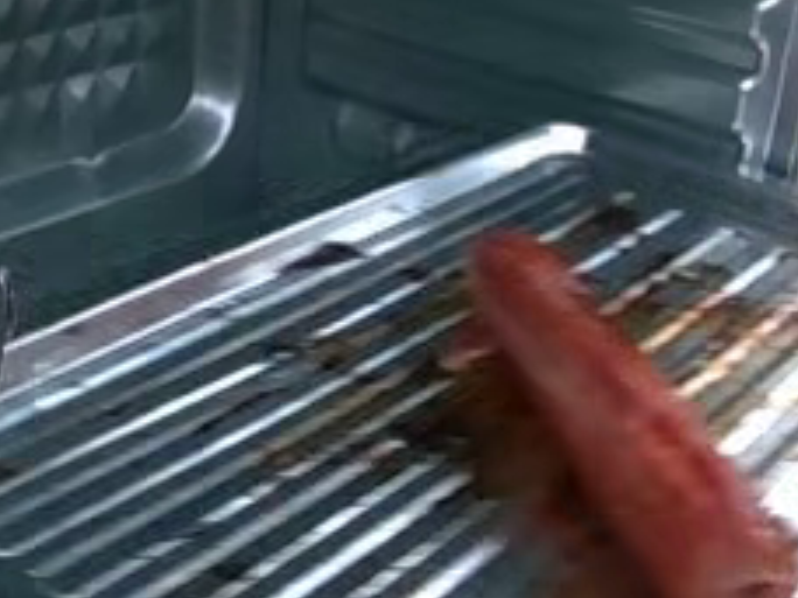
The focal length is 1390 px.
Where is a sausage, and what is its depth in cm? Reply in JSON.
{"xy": [715, 557], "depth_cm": 22.6}
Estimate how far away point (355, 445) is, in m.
0.27
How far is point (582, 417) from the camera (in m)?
0.26
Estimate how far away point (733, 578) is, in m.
0.22
